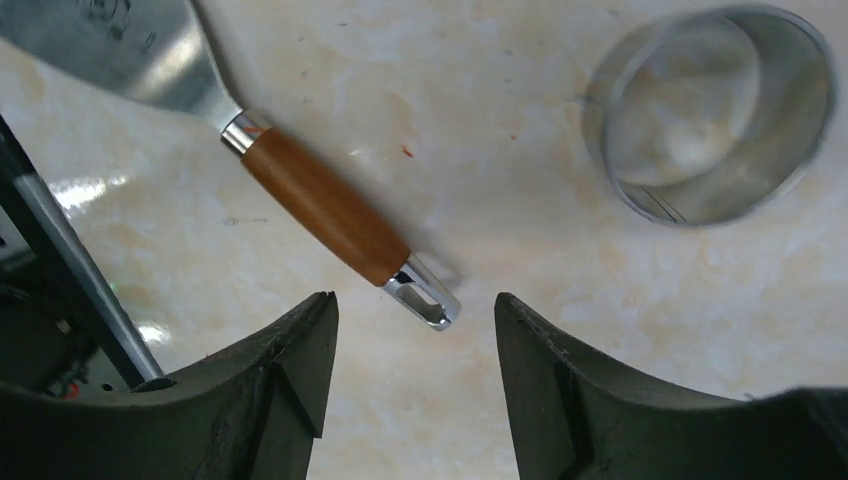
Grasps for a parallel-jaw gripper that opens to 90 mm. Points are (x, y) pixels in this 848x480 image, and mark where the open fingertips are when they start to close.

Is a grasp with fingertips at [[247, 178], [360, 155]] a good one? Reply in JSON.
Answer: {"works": true}

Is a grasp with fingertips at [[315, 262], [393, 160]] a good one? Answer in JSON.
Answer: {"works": true}

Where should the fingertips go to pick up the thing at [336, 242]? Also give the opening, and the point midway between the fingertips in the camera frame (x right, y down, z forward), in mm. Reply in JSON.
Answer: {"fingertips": [[270, 203], [315, 121]], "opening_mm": 45, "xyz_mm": [-57, -34, 185]}

